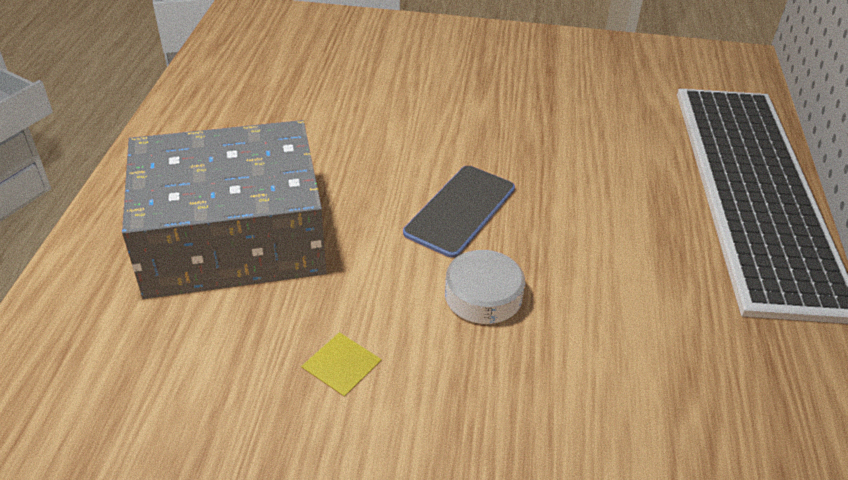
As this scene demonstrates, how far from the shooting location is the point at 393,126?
1118 millimetres

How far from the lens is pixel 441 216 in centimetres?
97.2

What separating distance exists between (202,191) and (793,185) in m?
0.722

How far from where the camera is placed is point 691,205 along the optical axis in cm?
101.3

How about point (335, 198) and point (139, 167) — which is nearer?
point (139, 167)

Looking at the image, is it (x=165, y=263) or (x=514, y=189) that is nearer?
(x=165, y=263)

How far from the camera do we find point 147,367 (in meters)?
0.807

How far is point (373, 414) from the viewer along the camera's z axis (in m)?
0.774

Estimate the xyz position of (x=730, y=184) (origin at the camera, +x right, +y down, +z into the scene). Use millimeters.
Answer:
(387, -70, 1022)

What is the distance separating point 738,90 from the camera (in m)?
1.210

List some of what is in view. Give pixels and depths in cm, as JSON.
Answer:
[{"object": "tile", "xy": [341, 364], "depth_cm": 81.4}, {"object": "box", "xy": [222, 209], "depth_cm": 83.3}]

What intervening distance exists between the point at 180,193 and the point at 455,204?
12.81 inches

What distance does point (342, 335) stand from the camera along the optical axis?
0.841 meters

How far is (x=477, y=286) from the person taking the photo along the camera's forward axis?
0.852 metres

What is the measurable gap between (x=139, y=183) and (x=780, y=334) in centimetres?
70.1

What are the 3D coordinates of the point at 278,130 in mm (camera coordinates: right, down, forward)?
(-168, -127, 936)

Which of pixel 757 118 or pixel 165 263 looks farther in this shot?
pixel 757 118

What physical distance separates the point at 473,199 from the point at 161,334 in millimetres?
397
